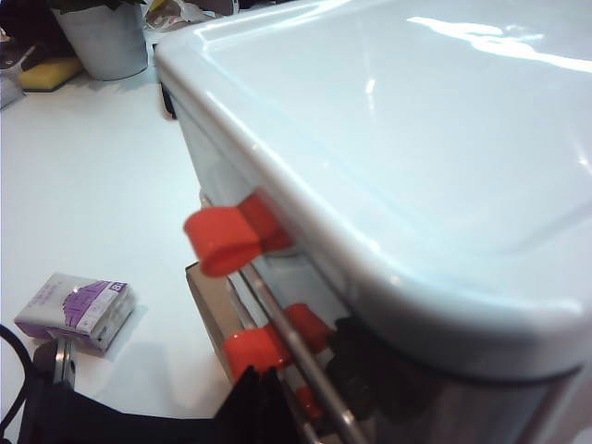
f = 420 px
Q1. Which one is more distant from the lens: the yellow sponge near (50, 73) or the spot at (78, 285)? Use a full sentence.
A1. Comparing the spot at (78, 285) and the yellow sponge near (50, 73), the more distant object is the yellow sponge near (50, 73).

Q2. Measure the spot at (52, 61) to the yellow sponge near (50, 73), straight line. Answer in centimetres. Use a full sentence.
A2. From the spot at (52, 61) to the yellow sponge near (50, 73) it is 6.9 cm.

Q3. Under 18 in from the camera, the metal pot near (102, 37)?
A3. nope

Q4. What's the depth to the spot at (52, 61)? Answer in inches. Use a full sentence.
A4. The spot at (52, 61) sits 34.3 in from the camera.

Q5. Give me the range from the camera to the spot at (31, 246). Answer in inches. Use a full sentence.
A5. In this image, the depth of the spot at (31, 246) is roughly 17.9 in.

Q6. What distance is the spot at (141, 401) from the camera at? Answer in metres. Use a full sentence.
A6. The spot at (141, 401) has a depth from the camera of 0.305 m.

